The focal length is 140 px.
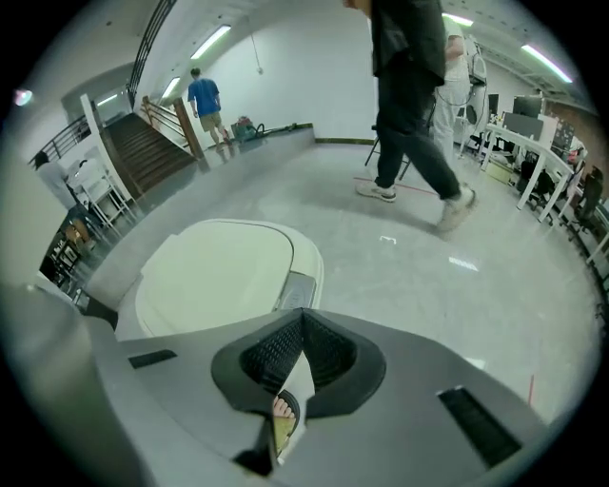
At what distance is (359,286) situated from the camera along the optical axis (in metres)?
0.505

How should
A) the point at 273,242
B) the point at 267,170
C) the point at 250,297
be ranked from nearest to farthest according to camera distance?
the point at 250,297 < the point at 273,242 < the point at 267,170

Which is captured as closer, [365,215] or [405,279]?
[405,279]

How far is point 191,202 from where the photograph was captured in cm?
96.3

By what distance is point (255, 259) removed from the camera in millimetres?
163

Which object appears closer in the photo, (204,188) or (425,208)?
(425,208)

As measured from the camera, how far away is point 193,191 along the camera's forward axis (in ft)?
3.115

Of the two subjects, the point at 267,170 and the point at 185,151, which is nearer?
the point at 267,170

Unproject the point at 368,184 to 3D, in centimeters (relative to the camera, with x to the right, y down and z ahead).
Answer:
(43.7, -39.2, 89.3)

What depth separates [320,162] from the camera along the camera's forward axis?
1470 millimetres

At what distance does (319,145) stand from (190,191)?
2.011 m

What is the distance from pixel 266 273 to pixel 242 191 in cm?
129.8

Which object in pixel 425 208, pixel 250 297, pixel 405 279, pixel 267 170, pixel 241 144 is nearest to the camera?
pixel 250 297

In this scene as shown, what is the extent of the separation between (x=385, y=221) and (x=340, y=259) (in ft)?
1.184

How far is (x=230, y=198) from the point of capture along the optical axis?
1.169 m

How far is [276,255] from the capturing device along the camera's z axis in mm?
164

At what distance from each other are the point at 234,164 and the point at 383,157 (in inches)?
48.77

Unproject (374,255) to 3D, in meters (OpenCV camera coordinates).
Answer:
(0.302, 0.060, 0.584)

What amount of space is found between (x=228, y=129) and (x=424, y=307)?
4341mm

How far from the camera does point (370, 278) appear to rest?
0.519m

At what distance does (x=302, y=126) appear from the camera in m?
2.107

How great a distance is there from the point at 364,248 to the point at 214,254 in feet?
1.942

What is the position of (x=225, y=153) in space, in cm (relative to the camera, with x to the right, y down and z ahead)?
(-104.1, -115.5, 157.2)
